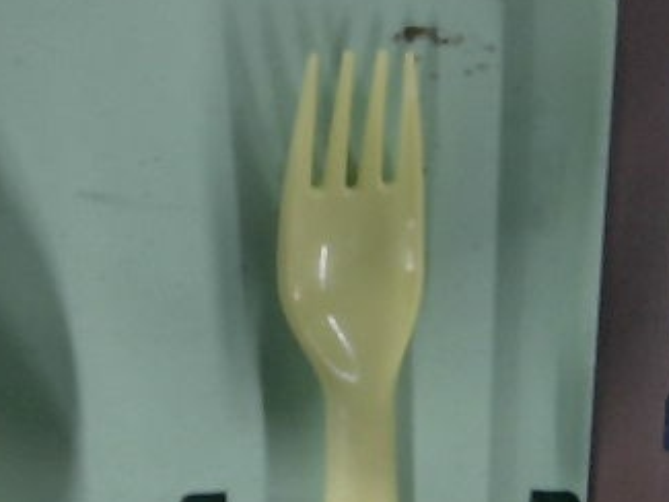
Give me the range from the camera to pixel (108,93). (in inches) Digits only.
6.3
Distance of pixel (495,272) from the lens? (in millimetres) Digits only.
176
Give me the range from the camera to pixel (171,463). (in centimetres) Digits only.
18.1
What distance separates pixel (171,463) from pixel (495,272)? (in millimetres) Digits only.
70
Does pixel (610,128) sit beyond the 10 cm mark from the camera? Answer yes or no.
yes
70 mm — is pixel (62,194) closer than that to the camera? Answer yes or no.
no
